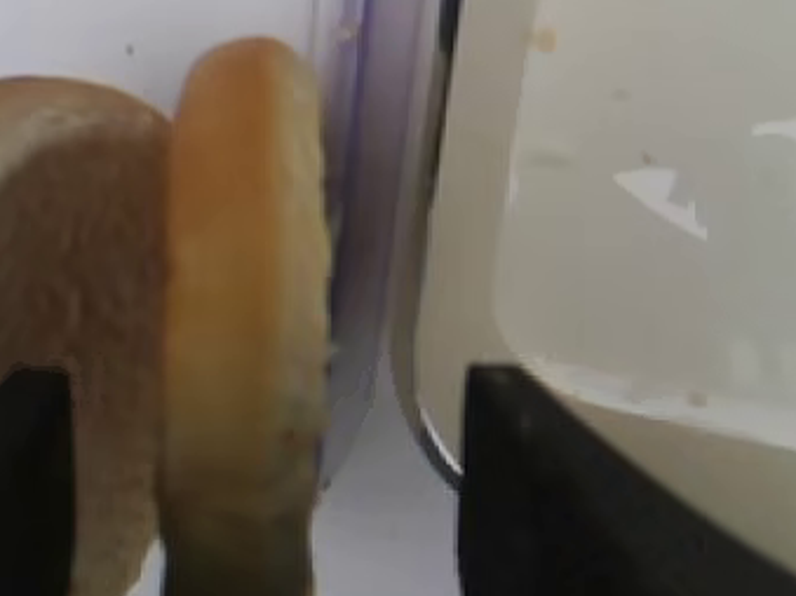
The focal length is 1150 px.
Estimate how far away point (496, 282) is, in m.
0.179
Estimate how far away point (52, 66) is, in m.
0.190
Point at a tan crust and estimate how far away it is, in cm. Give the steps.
Location: (247, 245)
Edge pixels: (169, 418), (326, 421)
Span in pixels = sqrt((326 - 169)^2 + (421 - 418)^2) = 157 px
Actual span: about 1.5 cm
Depth = focal length * actual span / span in pixels = 1150 * 1.5 / 157 = 11.0 cm
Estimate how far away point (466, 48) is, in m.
0.168
